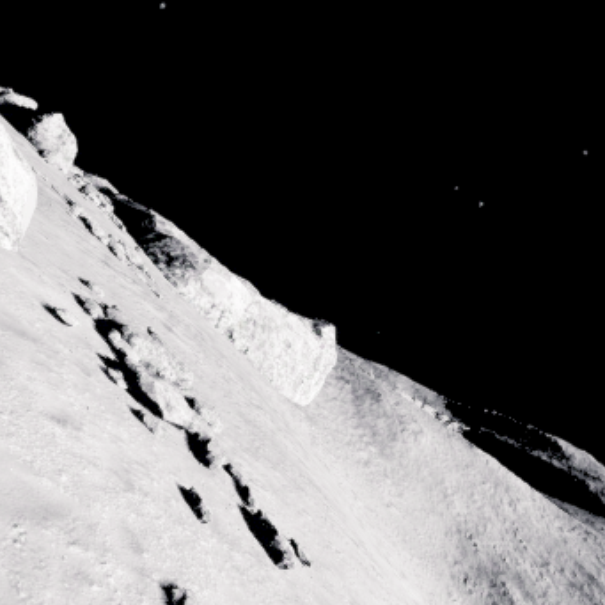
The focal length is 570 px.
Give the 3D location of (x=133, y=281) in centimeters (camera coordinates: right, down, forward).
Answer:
(-674, -82, 2417)

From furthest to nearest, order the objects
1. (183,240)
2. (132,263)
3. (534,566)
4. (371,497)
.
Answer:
(534,566), (371,497), (183,240), (132,263)

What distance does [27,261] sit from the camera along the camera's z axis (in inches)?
504

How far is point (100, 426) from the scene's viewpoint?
8.70 metres

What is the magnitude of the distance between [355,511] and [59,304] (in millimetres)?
28087

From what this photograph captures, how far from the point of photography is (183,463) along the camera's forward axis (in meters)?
10.6

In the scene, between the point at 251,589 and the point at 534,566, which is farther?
the point at 534,566

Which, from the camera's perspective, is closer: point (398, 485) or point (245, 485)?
point (245, 485)

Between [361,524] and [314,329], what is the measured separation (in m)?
21.7

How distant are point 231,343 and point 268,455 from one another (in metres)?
25.1

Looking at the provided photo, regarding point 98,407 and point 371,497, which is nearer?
point 98,407

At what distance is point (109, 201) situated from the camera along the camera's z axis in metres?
43.3

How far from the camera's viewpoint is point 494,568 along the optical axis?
5094cm

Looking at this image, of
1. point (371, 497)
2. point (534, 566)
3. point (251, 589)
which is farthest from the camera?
point (534, 566)

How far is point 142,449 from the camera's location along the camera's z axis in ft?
31.1

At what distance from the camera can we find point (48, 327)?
34.2 ft

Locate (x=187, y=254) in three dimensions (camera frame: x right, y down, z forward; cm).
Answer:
(-778, -325, 4077)

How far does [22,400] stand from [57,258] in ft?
29.9

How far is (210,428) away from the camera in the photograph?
45.0ft

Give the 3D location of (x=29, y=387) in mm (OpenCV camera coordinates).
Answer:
(-3475, 1120, 7755)

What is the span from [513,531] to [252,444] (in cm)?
5663

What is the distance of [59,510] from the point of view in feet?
19.5

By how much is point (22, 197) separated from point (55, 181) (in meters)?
19.3
